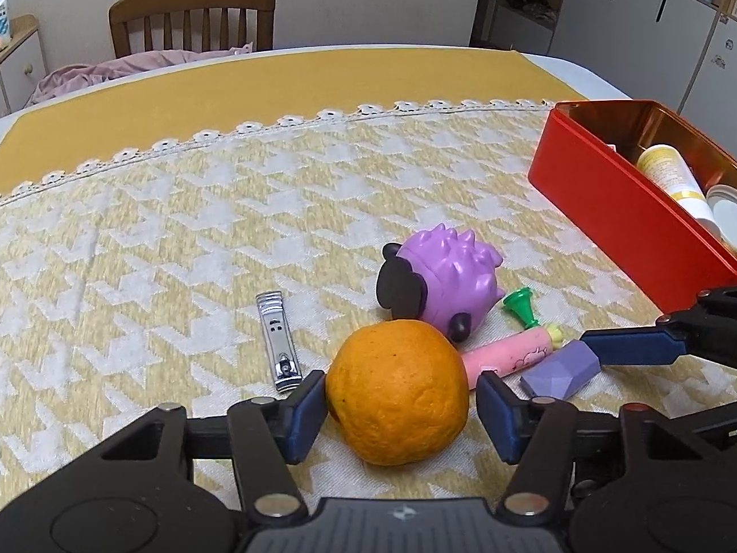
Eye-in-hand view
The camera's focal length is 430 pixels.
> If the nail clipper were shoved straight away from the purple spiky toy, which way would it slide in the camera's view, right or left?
left
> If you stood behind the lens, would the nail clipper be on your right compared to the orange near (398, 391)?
no
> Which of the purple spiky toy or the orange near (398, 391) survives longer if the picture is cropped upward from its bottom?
the purple spiky toy
